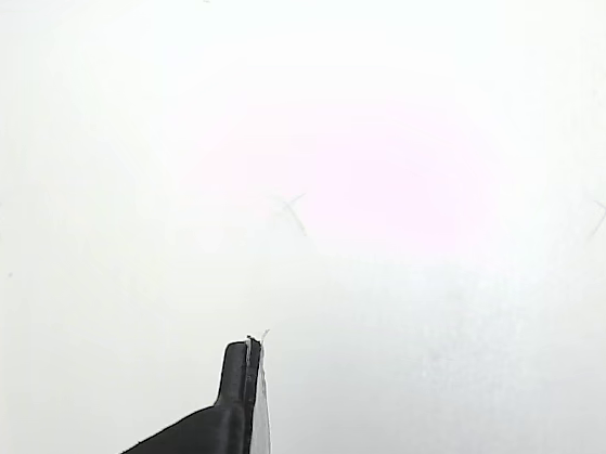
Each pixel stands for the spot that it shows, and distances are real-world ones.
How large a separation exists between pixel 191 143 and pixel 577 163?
0.470 ft

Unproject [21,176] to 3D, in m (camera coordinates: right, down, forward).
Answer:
(-0.112, -0.021, 0.275)

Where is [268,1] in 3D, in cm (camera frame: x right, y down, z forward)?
(-1.5, -9.3, 29.6)

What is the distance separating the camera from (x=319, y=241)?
0.258 meters

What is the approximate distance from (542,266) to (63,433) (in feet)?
0.580

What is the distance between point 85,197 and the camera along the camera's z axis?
0.888 feet

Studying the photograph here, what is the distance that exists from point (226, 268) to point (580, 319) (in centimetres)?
12.4

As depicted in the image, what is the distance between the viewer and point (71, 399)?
242mm

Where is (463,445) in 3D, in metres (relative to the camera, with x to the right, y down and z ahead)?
(0.052, 0.072, 0.232)

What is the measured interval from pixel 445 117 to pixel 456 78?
0.059 feet

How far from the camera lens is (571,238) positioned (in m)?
0.250

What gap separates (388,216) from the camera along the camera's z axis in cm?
25.8

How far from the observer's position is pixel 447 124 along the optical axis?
268 mm

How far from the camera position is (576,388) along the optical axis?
0.771 ft

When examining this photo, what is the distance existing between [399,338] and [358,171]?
0.061m

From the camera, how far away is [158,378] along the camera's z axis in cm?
24.4

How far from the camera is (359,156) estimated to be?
266mm

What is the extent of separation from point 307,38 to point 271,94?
0.029 metres
